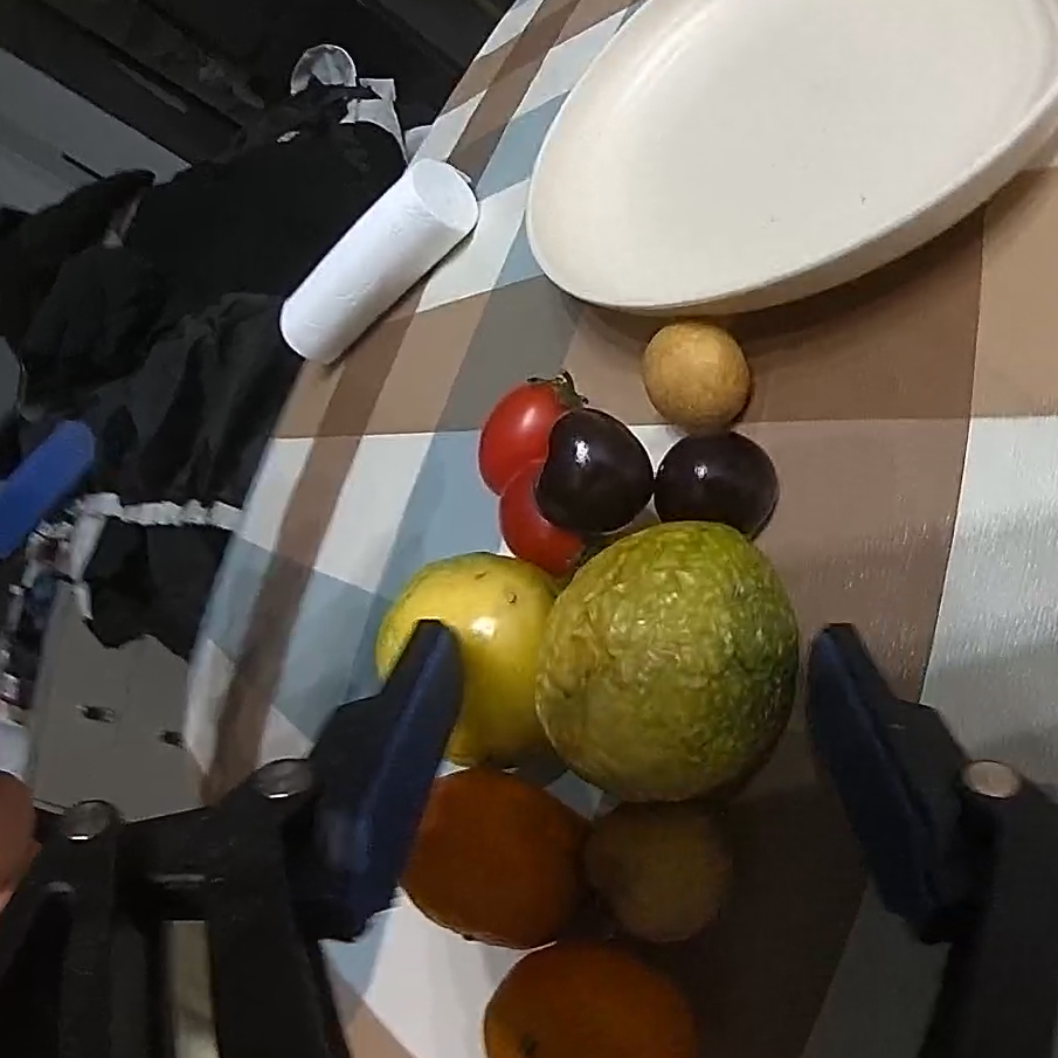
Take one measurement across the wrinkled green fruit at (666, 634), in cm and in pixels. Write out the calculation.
Real size ≈ 4.6 cm
Opposite edges: (666, 524), (666, 800)
Apparent size = 800 − 524 = 276 px
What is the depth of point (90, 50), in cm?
167.1
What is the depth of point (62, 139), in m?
2.04
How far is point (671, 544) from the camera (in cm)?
11.8
